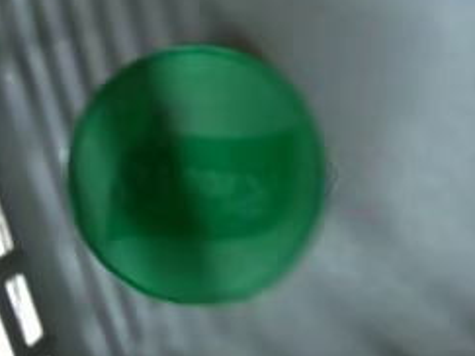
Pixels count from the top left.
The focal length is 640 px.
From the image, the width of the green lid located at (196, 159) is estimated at 0.062m.
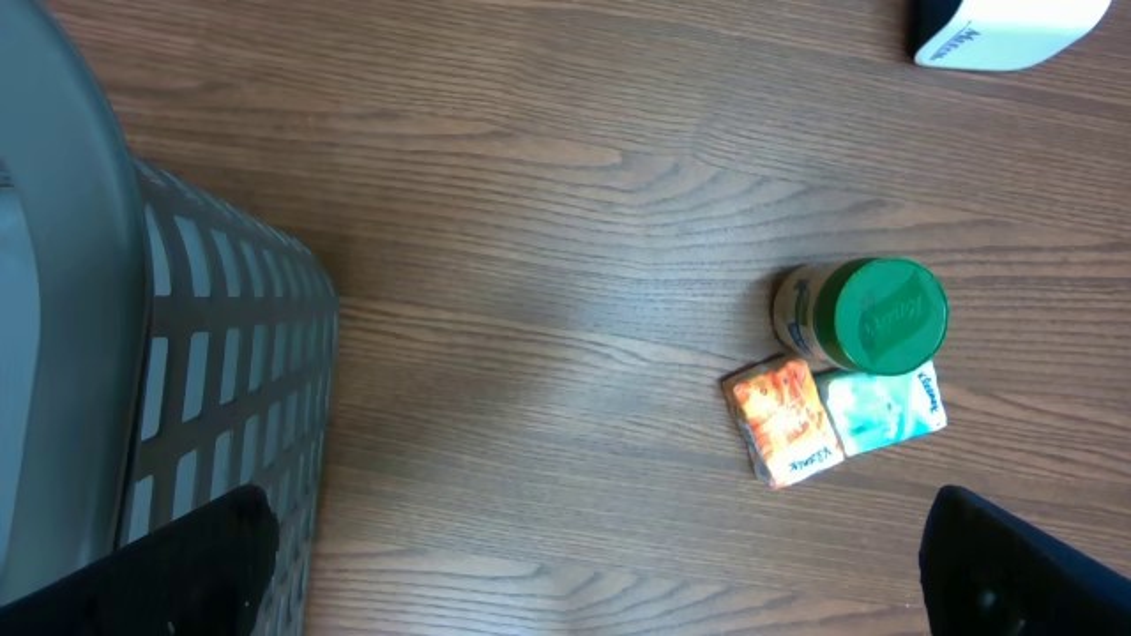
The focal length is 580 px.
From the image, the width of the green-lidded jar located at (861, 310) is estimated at 0.061m.
